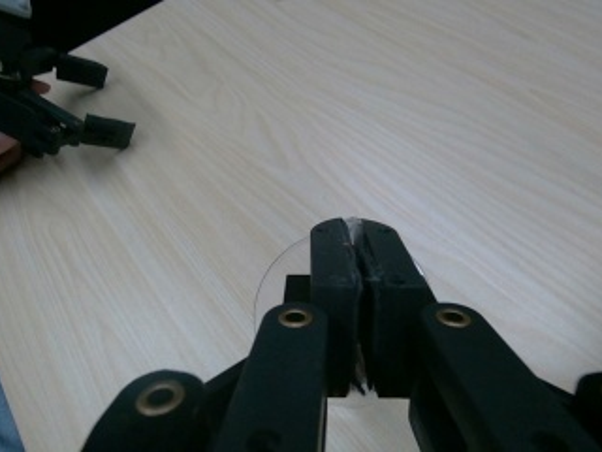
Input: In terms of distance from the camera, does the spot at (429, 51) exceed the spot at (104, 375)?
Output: yes
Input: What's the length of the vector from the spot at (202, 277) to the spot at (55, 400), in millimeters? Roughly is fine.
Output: 114 millimetres
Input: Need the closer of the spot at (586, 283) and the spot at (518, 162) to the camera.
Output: the spot at (586, 283)
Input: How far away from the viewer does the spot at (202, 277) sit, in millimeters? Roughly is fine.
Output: 284 millimetres
